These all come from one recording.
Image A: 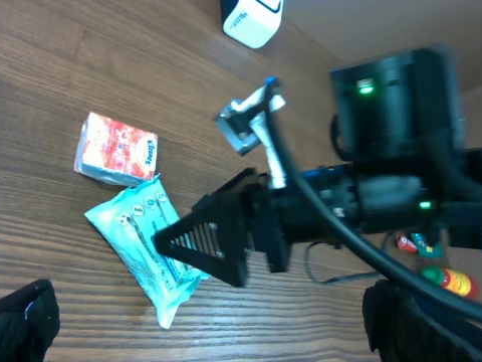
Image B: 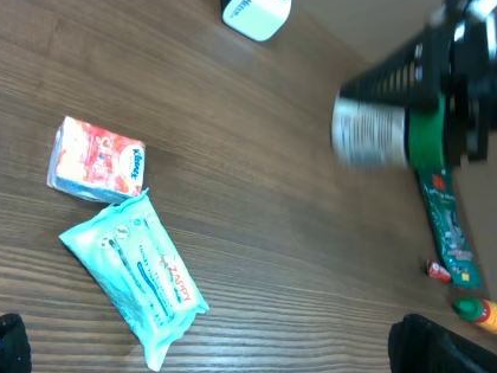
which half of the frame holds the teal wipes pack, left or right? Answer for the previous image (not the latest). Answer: left
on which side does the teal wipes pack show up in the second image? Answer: left
